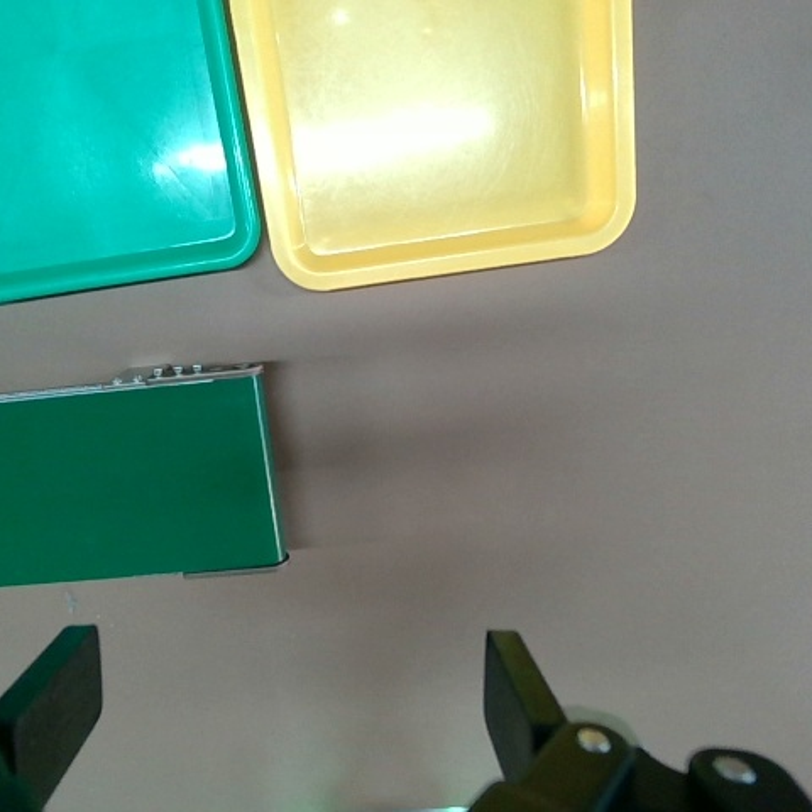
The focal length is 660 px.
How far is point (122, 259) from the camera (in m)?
0.508
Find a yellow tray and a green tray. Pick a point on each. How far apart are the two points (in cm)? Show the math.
Yellow tray: pixel (437, 136), depth ~ 48.3 cm
Green tray: pixel (70, 131), depth ~ 48.9 cm
Offset across the image ~ 27.5 cm
Depth offset = 48.9 - 48.3 = 0.6 cm
Distance = sqrt(offset across the image**2 + depth offset**2) = sqrt(27.5**2 + 0.6**2) = 27.5 cm
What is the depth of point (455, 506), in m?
0.565
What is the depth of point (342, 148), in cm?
48.7
